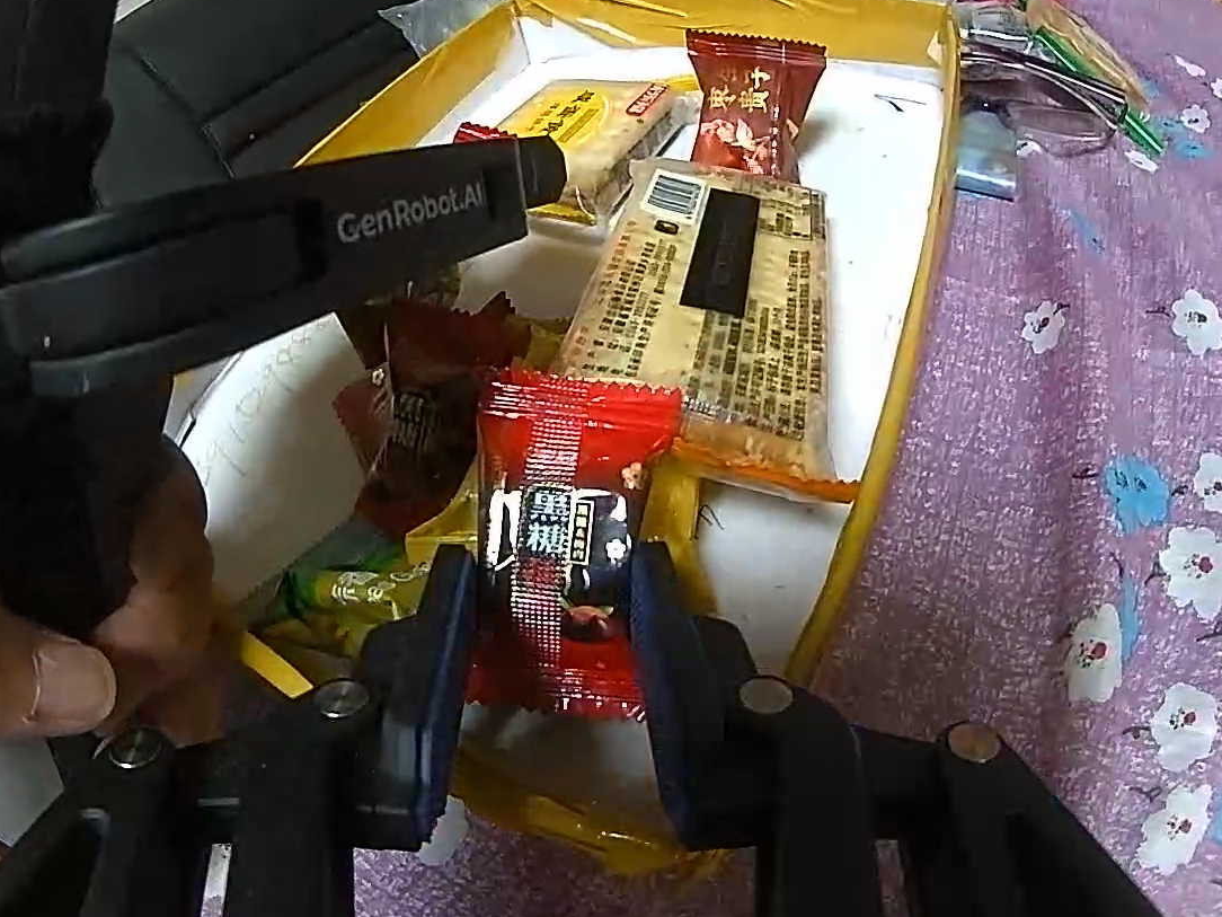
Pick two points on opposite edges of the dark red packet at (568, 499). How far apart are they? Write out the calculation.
Actual size ≈ 6.3 cm
Edges: (542, 709), (584, 381)
Apparent size = √((584 − 542)² + (709 − 381)²) = 331 px
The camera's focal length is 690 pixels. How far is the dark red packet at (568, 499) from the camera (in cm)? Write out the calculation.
Depth = focal length × actual size / apparent size = 690 × 6.3 / 331 = 13.1 cm
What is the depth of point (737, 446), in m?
0.129
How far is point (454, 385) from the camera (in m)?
0.169
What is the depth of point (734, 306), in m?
0.151
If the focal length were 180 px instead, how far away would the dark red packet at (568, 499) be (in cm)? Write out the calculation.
Depth = focal length × actual size / apparent size = 180 × 6.3 / 331 = 3.4 cm
